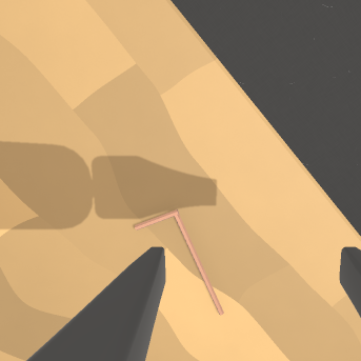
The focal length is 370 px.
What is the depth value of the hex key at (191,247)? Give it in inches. 9.0
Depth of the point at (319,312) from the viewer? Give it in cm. 23.9
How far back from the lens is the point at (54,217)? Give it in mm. 235
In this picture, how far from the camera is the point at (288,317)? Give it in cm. 24.2
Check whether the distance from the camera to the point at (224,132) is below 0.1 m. No.
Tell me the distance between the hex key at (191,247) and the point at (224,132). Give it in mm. 74
